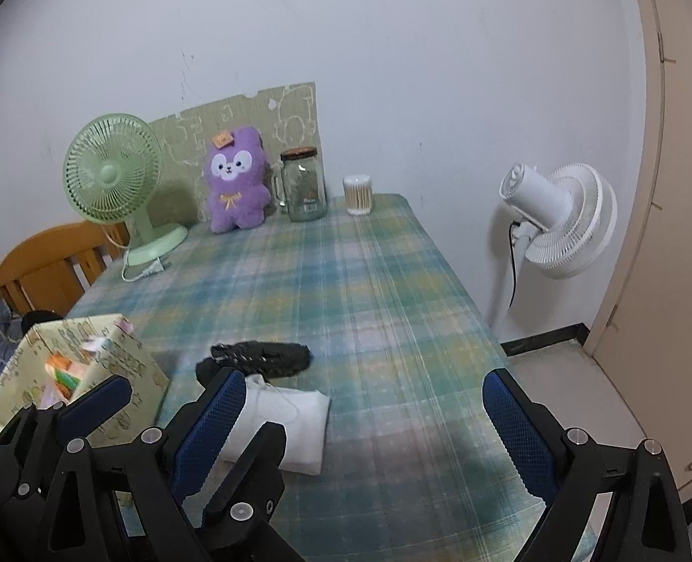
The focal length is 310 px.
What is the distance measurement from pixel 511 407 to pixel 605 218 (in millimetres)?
612

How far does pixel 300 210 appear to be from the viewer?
23.12 inches

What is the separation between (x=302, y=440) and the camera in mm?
206

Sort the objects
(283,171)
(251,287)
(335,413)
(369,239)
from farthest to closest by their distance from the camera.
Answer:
(283,171) > (369,239) > (251,287) > (335,413)

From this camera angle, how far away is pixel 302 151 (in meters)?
0.533

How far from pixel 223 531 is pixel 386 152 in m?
0.710

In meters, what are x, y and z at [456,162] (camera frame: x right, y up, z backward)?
(0.266, 0.291, -0.674)

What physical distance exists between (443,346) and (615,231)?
3.469ft

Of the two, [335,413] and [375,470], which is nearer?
[375,470]

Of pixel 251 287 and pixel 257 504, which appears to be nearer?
pixel 257 504

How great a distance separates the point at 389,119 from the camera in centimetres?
61.3

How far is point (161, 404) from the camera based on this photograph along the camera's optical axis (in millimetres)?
261

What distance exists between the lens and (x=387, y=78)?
22.08 inches

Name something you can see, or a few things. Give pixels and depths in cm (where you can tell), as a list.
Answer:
- black cloth (261, 357): 25.8 cm
- white cloth (291, 429)

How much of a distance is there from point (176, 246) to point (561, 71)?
106.2 cm

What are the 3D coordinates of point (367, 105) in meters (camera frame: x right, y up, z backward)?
(0.043, 0.386, -0.594)

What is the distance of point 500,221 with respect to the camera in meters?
0.769

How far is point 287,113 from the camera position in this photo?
1.943 ft
